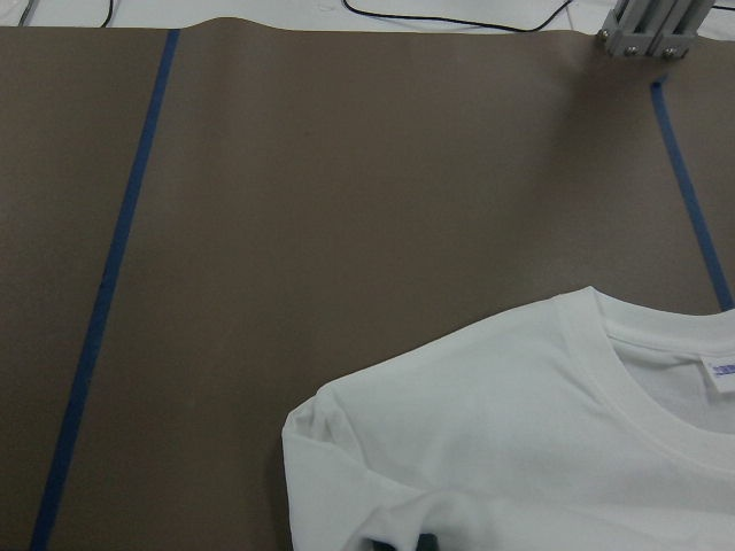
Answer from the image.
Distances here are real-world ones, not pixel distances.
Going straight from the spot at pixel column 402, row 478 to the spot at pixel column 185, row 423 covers 125 mm.
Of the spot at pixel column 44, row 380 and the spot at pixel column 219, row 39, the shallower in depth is the spot at pixel column 44, row 380.
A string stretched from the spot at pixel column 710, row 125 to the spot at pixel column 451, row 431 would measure 323 mm.
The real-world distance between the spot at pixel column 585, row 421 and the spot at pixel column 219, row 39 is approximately 403 mm.
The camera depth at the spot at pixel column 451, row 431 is 302 mm.
